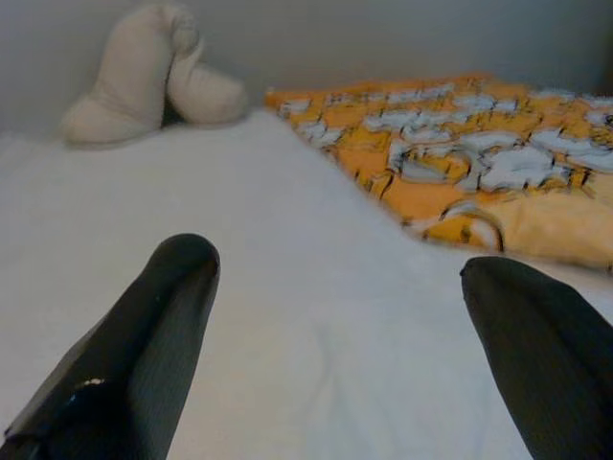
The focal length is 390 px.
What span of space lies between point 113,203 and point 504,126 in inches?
30.12

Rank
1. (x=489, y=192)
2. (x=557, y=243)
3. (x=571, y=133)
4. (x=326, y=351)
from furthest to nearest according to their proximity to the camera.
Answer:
(x=571, y=133), (x=489, y=192), (x=557, y=243), (x=326, y=351)

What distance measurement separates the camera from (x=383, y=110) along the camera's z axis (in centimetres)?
95.9

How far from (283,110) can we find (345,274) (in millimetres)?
704

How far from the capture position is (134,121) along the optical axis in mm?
921

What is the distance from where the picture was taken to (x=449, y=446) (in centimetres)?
25.8

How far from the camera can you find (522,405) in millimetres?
79

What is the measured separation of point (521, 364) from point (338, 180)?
0.582m

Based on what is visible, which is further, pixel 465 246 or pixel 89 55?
pixel 89 55

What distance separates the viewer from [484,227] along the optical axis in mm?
445

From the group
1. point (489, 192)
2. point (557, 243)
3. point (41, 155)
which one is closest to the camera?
point (557, 243)

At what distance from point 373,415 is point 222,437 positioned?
108mm

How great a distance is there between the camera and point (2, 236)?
0.554 metres

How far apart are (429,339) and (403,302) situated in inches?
2.05

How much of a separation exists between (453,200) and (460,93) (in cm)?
67.7

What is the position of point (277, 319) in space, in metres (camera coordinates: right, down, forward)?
(-0.031, 0.082, 0.371)

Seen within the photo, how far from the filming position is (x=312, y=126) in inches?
35.03

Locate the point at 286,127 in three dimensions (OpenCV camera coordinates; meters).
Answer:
(-0.054, -0.250, 0.924)

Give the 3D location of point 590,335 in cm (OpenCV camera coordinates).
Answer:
(4.7, 1.7, 6.5)

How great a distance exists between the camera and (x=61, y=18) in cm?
92.7

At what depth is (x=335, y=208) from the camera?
565 millimetres

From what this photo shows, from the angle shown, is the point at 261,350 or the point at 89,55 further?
the point at 89,55

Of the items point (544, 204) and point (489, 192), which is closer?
point (544, 204)
